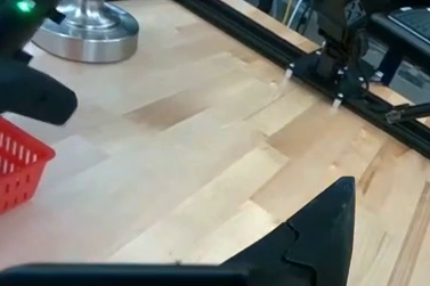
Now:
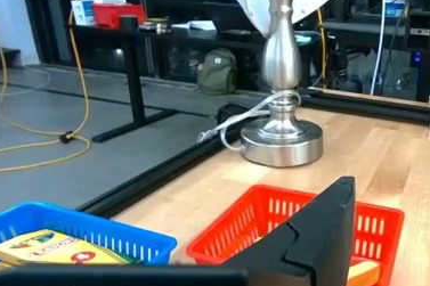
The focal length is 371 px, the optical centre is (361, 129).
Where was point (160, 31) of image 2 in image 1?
out of view
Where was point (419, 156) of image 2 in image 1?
[233, 99]
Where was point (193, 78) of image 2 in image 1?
out of view
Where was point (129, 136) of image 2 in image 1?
out of view
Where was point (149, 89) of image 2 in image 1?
out of view
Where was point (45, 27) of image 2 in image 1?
out of view
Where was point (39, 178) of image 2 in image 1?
out of view
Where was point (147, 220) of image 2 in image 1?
out of view
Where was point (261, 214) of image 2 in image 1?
out of view
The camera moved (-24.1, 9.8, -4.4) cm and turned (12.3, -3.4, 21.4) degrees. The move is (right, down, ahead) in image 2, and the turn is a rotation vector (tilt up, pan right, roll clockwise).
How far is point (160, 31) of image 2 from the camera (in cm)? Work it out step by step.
Same point in image 1: out of view, so can't triangulate
Depth by eye ~ 242.0 cm
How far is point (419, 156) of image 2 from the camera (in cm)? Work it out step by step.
Same point in image 1: (233, 99)
Lens distortion: small
With the camera's turn undone = (233, 99) rotated by (-12.3, 3.4, -21.4) degrees = (267, 222)
Disparity in x = 267 - 419 = -152 px
Pixels from centre = 267 - 361 = -94 px
Depth = (focal length * move right - pixels from centre * move ahead) / disparity = (371 * (-24.1) - (-94) * (-4.4)) / (-152) = (-8941.1 - 413.6) / (-152) = -9354.7 / (-152) = 61.5 cm
